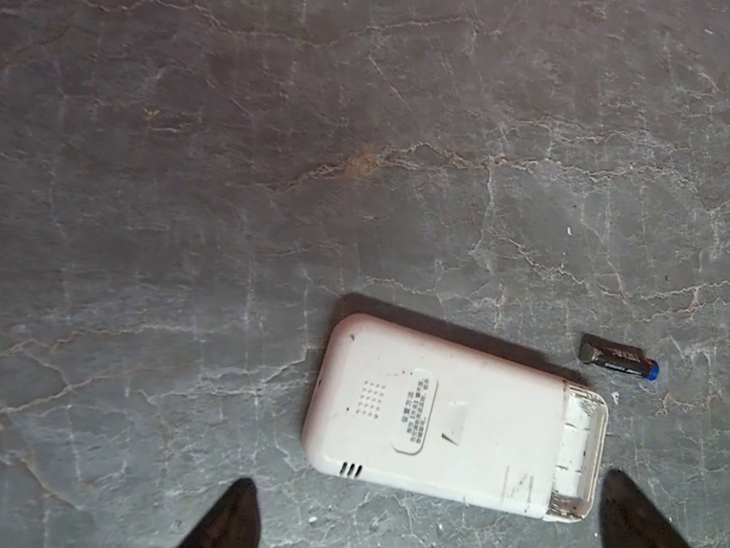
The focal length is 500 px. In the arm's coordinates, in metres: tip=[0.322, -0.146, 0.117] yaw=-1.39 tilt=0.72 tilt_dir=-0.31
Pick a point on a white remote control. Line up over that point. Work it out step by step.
White remote control: at (449, 422)
Spot straight below the gripper: (323, 407)
Gap right in the picture ≈ 0.049 m
Gap up in the picture ≈ -0.009 m
Picture right, in the arm's axes = (cos(yaw), sin(yaw)) = (cos(-1.39), sin(-1.39)) = (0.180, -0.984)
Picture up, in the arm's axes = (-sin(yaw), cos(yaw)) = (0.984, 0.180)
Move = gap right * picture right + gap up * picture up = 0.049 * (0.180, -0.984) + (-0.009) * (0.984, 0.180) = (0.000, -0.050) m
New position = tip + move = (0.322, -0.146) + (0.000, -0.050) = (0.322, -0.196) m
Length of the move = sqrt(0.000^2 + (-0.050)^2) = 0.050 m
Lined up to begin with (within 0.02 m)? 0.050 >= 0.02, so no
